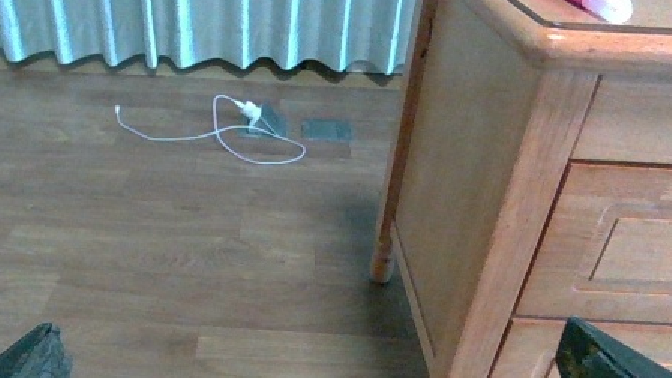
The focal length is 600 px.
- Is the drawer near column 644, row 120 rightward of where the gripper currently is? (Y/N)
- Y.
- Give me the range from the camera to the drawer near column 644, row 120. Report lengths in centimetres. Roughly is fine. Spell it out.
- Forty-one centimetres.
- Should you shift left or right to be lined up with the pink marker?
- Right.
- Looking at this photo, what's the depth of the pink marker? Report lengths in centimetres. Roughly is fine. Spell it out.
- Thirty-seven centimetres.
